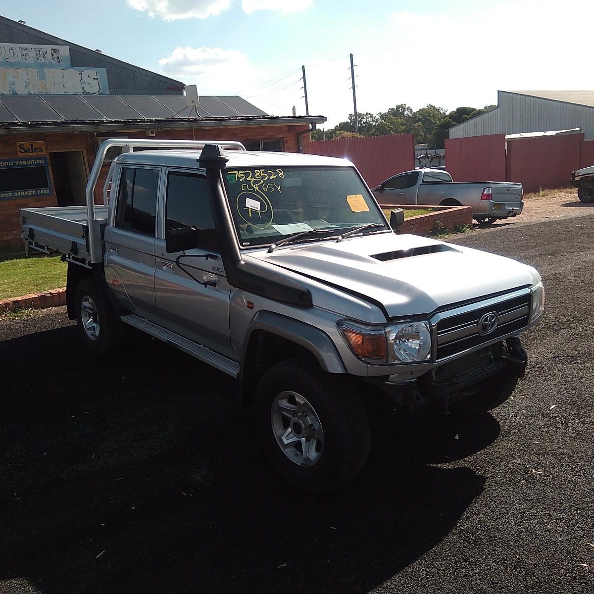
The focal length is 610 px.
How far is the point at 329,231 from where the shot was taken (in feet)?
15.3

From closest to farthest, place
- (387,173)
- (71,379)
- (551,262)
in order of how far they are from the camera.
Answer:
(71,379), (551,262), (387,173)

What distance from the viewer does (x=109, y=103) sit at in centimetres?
1803

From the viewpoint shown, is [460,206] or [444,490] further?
[460,206]

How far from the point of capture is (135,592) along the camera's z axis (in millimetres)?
2963

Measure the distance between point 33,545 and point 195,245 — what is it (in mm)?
2100

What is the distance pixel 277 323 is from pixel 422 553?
1521 mm

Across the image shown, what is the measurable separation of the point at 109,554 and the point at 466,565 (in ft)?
6.13

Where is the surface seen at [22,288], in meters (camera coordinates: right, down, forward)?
(-4.24, -0.13, 9.39)

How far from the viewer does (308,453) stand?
149 inches

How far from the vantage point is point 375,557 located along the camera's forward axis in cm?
316

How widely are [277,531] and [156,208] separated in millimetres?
2860

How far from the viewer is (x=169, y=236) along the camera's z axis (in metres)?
4.17

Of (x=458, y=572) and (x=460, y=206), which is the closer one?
(x=458, y=572)

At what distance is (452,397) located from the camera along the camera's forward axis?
3697mm

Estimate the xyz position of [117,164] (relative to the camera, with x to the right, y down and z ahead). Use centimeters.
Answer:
(-171, -126, 577)

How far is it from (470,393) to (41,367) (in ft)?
14.4

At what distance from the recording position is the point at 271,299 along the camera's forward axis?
12.7ft

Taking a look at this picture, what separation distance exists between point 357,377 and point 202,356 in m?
1.43

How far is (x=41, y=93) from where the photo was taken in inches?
789

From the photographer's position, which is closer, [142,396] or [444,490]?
[444,490]

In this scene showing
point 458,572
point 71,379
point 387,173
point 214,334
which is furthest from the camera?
point 387,173

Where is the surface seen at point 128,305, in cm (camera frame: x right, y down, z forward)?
(-160, 8, 580)
